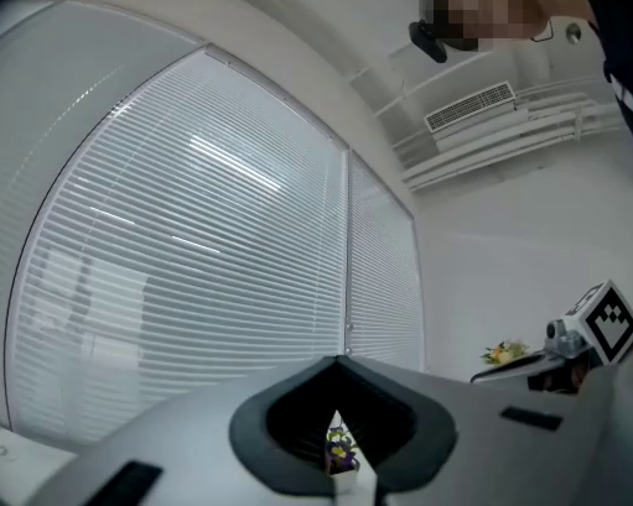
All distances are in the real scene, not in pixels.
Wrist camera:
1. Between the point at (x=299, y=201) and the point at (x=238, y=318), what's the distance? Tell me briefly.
Around 47.9 centimetres, point to point.
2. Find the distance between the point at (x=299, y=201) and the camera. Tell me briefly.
The camera is 72.5 centimetres from the point at (x=299, y=201).
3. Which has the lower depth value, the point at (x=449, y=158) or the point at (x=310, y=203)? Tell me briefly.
The point at (x=310, y=203) is nearer.
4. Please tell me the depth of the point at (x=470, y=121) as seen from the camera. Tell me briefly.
Depth: 108.8 centimetres.
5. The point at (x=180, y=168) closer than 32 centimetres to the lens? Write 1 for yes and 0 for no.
0
